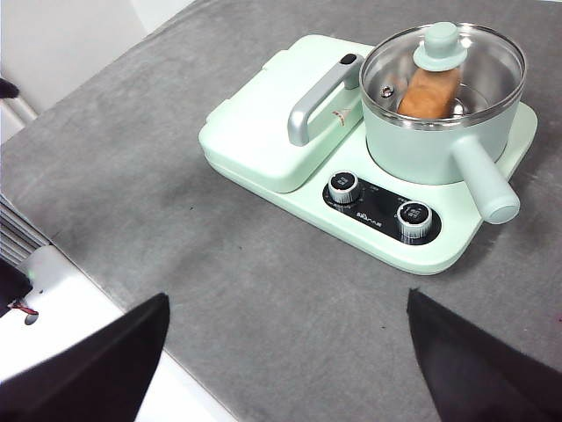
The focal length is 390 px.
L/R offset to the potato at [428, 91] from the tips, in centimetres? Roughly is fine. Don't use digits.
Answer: Right: fourteen centimetres
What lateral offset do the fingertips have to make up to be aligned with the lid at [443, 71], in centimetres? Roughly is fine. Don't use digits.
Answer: Right: fifteen centimetres
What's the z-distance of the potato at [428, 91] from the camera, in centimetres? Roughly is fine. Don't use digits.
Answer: Forty centimetres
